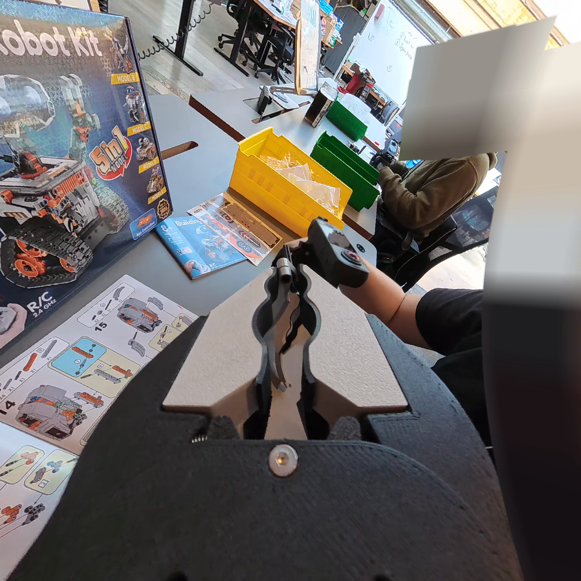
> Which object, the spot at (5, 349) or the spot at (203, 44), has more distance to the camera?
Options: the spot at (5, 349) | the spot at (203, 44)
the spot at (203, 44)
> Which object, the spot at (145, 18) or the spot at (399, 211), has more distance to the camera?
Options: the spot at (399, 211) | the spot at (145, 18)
the spot at (145, 18)
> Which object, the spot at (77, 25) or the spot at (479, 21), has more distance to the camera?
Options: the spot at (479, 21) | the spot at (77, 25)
the spot at (479, 21)
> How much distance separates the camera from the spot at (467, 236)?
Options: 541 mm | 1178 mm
1178 mm
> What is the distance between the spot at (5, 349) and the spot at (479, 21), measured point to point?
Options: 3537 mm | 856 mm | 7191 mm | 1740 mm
7191 mm
